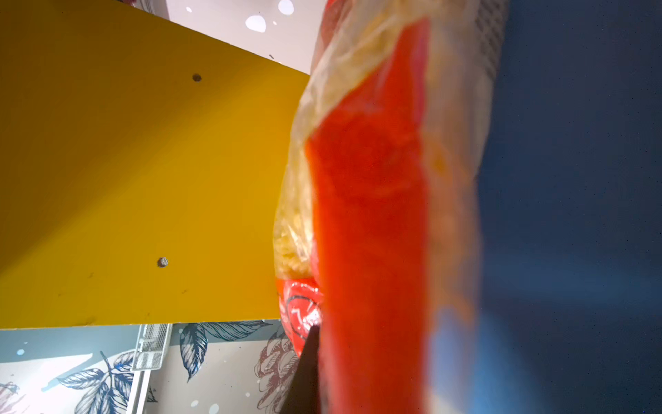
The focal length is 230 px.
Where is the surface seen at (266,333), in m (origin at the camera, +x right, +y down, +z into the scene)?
(-0.183, 0.352, 0.672)

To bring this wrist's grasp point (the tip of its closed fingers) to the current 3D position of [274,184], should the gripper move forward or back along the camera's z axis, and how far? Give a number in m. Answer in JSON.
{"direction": "forward", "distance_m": 0.096}

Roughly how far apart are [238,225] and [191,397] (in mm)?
662

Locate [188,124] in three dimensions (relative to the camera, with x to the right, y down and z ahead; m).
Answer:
(-0.104, -0.054, 0.171)

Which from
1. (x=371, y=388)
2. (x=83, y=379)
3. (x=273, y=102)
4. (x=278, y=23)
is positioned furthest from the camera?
(x=83, y=379)

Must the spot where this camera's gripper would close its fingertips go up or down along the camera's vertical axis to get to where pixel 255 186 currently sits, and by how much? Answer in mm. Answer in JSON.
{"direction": "up", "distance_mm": 63}

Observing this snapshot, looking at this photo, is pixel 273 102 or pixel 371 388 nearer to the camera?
pixel 371 388

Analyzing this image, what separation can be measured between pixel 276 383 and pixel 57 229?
2.326ft

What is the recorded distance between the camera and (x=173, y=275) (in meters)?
0.157

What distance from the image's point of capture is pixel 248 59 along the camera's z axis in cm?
19.4

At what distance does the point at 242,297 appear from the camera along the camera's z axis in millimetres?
172

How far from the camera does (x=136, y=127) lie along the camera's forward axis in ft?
0.517

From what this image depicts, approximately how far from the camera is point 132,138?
0.512 feet

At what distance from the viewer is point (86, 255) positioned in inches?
5.51

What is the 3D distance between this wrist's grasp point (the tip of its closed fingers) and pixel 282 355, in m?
0.706

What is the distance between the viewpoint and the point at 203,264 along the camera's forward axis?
0.539 ft

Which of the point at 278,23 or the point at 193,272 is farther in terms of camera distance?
the point at 278,23

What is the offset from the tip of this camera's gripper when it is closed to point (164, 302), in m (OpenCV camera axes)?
(-0.107, 0.011, 0.059)

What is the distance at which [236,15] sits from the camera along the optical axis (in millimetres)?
360

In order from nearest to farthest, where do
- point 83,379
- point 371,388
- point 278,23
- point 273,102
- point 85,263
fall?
1. point 371,388
2. point 85,263
3. point 273,102
4. point 278,23
5. point 83,379

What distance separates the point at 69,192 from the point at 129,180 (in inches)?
1.14

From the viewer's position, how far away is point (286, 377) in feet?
2.226

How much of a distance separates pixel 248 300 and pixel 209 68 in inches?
6.68

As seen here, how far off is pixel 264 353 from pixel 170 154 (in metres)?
0.667

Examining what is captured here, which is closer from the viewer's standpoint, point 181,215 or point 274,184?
point 181,215

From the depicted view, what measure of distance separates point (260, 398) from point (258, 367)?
0.076 meters

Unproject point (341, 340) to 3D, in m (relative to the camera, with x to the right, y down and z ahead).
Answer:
(0.003, 0.036, 0.065)
